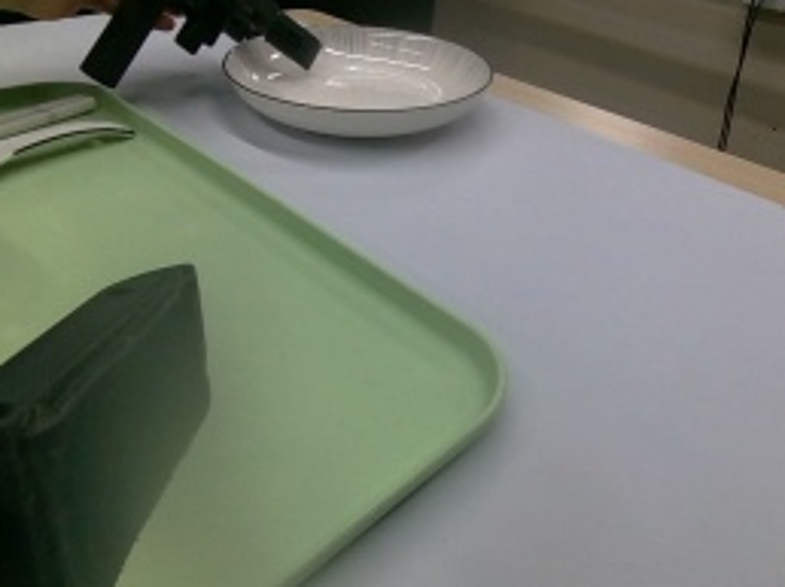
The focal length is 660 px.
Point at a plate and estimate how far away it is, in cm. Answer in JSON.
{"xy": [394, 83], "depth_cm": 49.6}
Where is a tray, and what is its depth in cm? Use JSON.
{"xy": [357, 378], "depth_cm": 23.7}
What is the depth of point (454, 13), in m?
1.910
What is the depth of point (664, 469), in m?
0.219
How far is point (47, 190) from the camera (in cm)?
32.8
